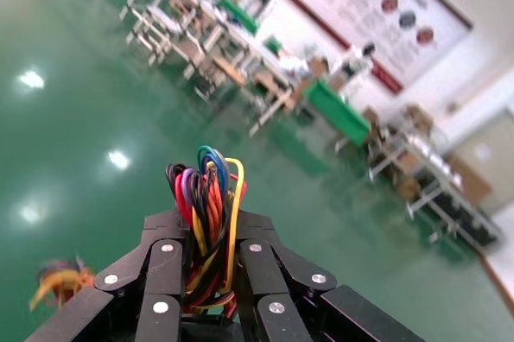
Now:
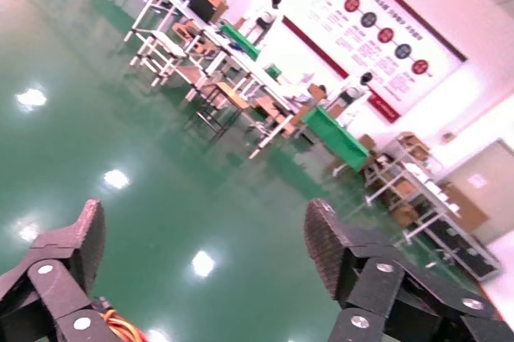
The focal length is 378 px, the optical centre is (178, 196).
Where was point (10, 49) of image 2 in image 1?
[4, 30]
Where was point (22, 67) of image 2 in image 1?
[16, 48]
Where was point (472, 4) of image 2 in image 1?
out of view
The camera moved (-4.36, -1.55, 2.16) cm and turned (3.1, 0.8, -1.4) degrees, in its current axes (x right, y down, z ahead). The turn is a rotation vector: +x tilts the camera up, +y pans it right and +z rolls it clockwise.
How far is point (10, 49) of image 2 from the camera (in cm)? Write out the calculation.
Match in image 1: (4, 30)
Lens distortion: small
Corrected for the turn = (4, 30) rotated by (-3.1, -0.8, 1.4) degrees = (5, 49)
Shift in x = 5 - 10 = -5 px, too small to triangulate
Depth by eye ≈ 257.2 cm
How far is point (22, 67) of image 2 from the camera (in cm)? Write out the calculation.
Match in image 1: (16, 48)
Lens distortion: small
Corrected for the turn = (16, 48) rotated by (-3.1, -0.8, 1.4) degrees = (16, 66)
Shift in x = 16 - 22 = -6 px, too small to triangulate
Depth by eye ≈ 252.5 cm
